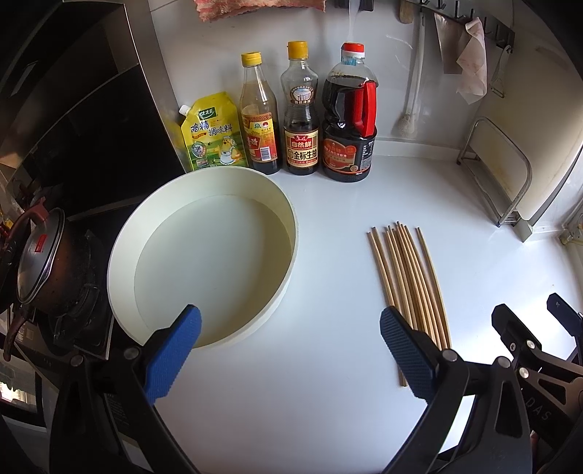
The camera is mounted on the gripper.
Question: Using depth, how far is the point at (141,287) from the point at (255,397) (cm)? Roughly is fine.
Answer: 23

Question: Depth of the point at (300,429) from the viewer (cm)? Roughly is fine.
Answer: 20

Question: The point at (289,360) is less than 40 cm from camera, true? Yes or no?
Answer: Yes

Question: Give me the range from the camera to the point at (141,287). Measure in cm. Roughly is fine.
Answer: 29

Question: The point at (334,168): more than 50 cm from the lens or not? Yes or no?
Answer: No

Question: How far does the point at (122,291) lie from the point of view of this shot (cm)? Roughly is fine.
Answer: 25

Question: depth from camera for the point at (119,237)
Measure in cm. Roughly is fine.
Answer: 28

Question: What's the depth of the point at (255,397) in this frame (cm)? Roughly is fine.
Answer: 22

